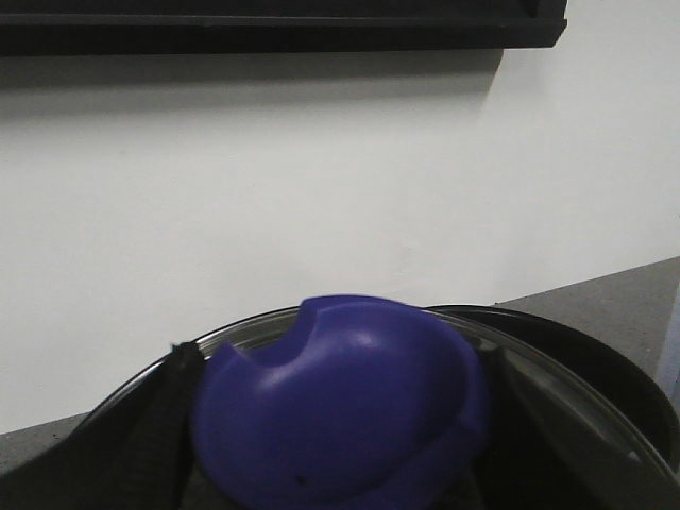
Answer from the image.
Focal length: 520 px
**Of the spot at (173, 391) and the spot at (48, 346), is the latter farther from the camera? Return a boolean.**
True

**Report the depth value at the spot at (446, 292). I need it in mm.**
601 mm

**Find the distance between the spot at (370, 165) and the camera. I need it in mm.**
505 mm

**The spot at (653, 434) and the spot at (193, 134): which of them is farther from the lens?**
The spot at (193, 134)

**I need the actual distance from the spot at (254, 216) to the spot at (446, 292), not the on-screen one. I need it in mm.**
251 mm

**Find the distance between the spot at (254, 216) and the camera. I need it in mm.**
472 mm

